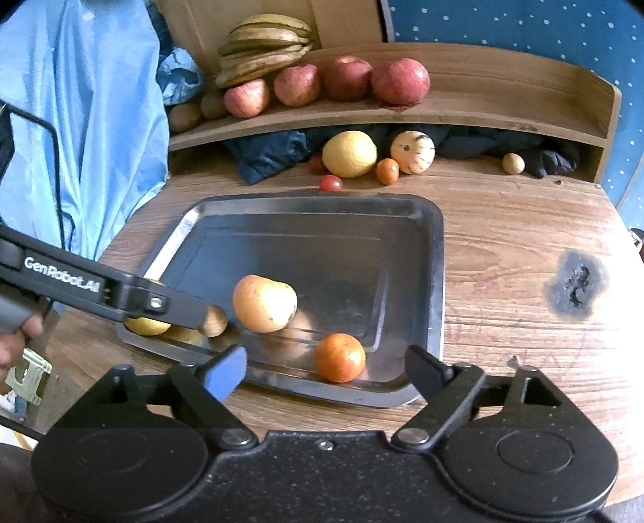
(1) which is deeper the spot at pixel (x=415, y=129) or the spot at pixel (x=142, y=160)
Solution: spot at pixel (x=142, y=160)
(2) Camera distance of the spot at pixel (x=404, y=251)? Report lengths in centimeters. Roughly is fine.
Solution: 26
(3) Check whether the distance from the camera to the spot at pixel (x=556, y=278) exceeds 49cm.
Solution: No.
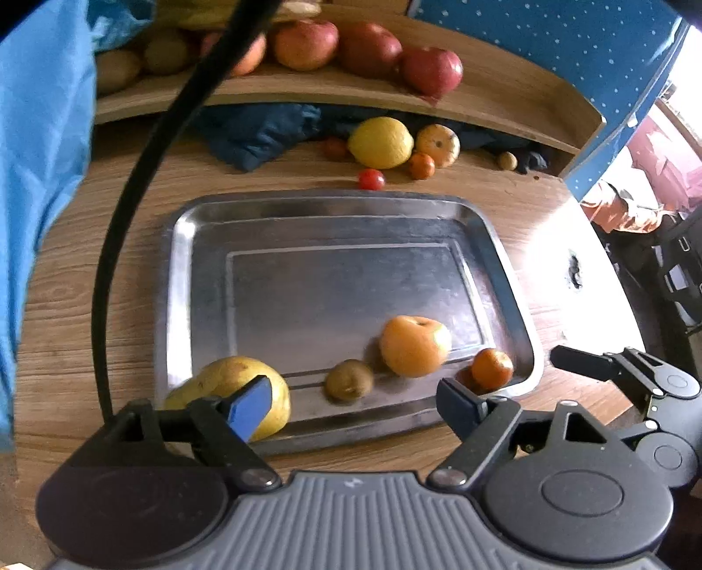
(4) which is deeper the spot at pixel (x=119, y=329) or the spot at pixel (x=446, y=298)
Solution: spot at pixel (x=446, y=298)
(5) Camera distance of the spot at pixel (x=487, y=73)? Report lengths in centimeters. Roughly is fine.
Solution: 35
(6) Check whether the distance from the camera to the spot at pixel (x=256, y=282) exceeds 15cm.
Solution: Yes.
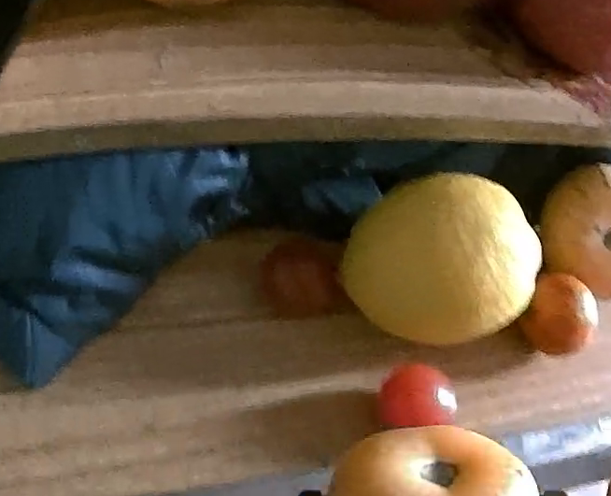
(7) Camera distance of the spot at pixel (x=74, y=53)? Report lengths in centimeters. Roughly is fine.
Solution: 19
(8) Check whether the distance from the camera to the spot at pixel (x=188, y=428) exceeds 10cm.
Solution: Yes.
